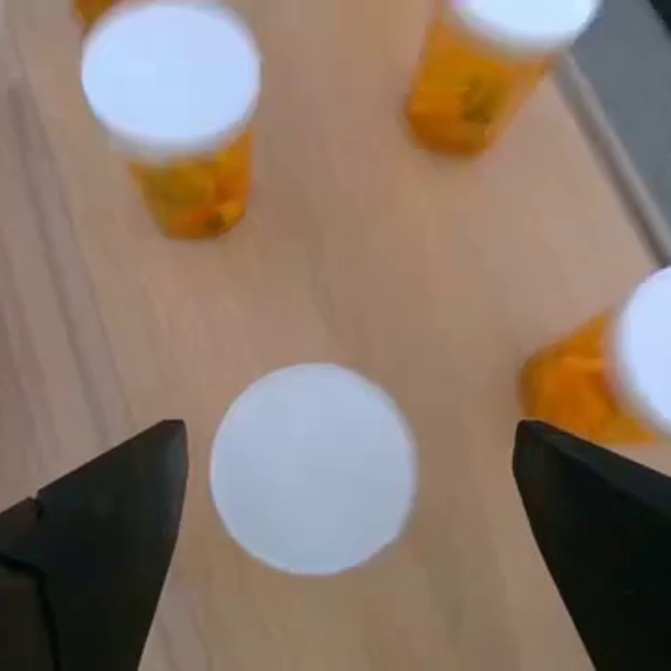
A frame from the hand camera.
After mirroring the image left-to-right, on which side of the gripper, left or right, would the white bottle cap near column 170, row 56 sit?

Right

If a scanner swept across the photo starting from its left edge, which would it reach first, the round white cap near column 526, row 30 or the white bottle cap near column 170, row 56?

The white bottle cap

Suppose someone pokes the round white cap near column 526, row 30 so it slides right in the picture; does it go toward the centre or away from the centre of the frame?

Away from the centre

